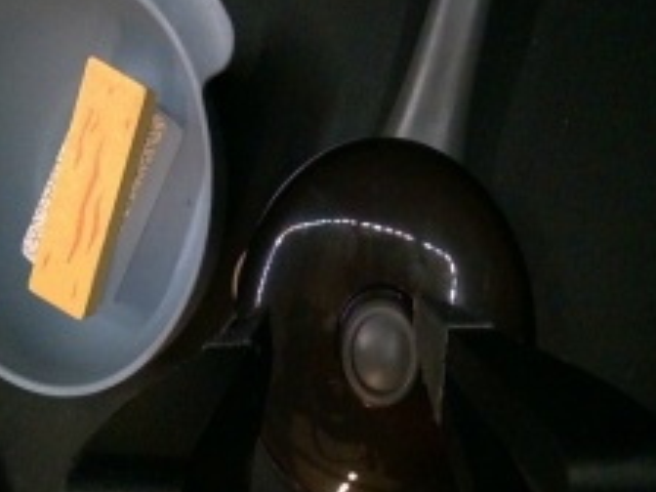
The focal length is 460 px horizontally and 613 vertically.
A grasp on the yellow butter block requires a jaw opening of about 0.027 meters.
